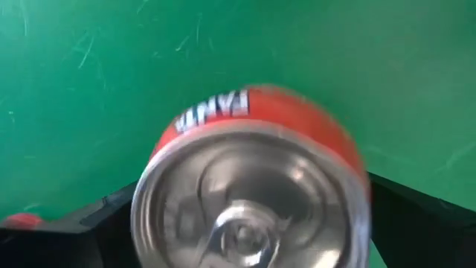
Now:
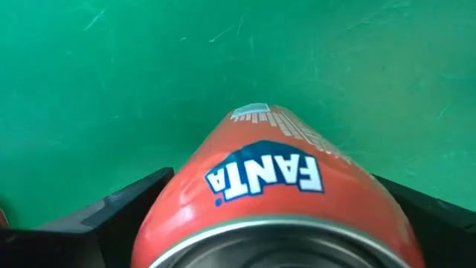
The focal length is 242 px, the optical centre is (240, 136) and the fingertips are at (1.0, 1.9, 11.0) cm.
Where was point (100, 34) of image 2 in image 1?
[91, 68]
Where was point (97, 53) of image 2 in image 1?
[92, 84]
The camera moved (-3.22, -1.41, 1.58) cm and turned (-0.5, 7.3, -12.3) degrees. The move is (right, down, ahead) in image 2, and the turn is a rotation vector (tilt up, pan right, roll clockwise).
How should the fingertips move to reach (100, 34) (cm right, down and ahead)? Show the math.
In image 1: (91, 68)
Lens distortion: small
Corrected for the turn = (91, 68) rotated by (0.5, -7.3, 12.3) degrees = (65, 23)
Parallax in x = 65 - 100 = -35 px
Pixels from centre = 65 - 240 = -175 px
Depth = (focal length · move right - pixels from centre · move ahead) / parallax = (242 · (-3.22) - (-175) · 1.58) / (-35) = (-779.24 - (-276.5)) / (-35) = -502.74 / (-35) = 14.4 cm
Right of the camera ≈ -8.5 cm
Down from the camera ≈ -6.1 cm
Offset = (right, down, depth) - fingertips = (-8.5, -6.1, 14.4) - (1.0, 1.9, 11.0) = (-9.5, -8.0, 3.4) cm
If I closed now, would that point be between the fingertips? no
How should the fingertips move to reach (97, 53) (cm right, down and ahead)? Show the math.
In image 1: (92, 84)
Lens distortion: small
Corrected for the turn = (92, 84) rotated by (0.5, -7.3, 12.3) degrees = (62, 40)
Parallax in x = 62 - 97 = -35 px
Pixels from centre = 62 - 240 = -178 px
Depth = (focal length · move right - pixels from centre · move ahead) / parallax = (242 · (-3.22) - (-178) · 1.58) / (-35) = (-779.24 - (-281.24)) / (-35) = -498 / (-35) = 14.2 cm
Right of the camera = (x - centre x) · depth / focal length = (97 - 240) · 14.2 / 242 = -8.4 cm
Down from the camera = (y - centre y) · depth / focal length = (53 - 136) · 14.2 / 242 = -4.9 cm
Offset = (right, down, depth) - fingertips = (-8.4, -4.9, 14.2) - (1.0, 1.9, 11.0) = (-9.4, -6.8, 3.2) cm
If I closed now, would that point be between the fingertips? no
